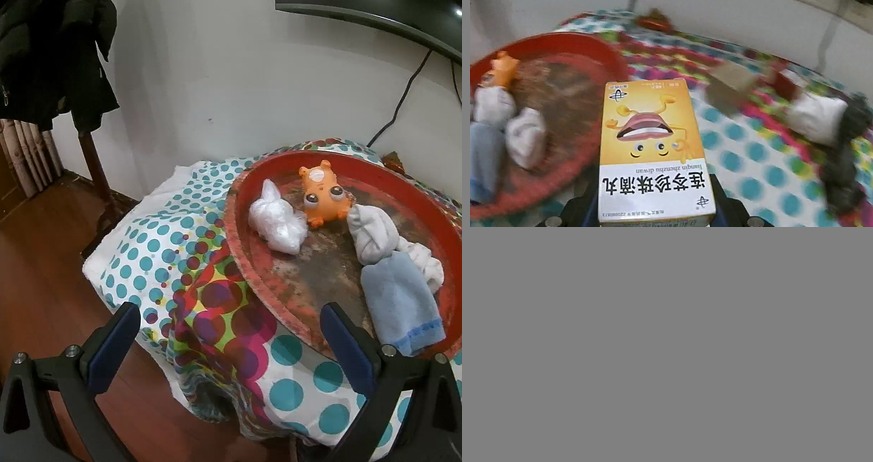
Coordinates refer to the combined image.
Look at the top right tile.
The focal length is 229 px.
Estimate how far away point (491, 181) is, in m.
0.18
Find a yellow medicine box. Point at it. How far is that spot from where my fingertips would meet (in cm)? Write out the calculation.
Where the fingertips would meet: at (655, 179), depth ≈ 12.9 cm
Yellow medicine box: at (652, 154), depth ≈ 10.8 cm
Forward = object depth - fingertip depth = 10.8 - 12.9 = -2.1 cm
Right of the fingertips ≈ -0.2 cm
Down from the fingertips ≈ -1.9 cm
Total distance = √(forward² + right² + down²) = √((-2.1)² + (-0.2)² + (-1.9)²) = 2.8 cm
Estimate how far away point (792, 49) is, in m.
0.34
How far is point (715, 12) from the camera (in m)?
0.37
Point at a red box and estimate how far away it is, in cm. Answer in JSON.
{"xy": [783, 79], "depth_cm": 27.6}
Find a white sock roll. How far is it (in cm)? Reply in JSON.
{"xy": [816, 118], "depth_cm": 21.0}
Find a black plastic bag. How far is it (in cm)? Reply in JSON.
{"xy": [843, 157], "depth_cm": 16.9}
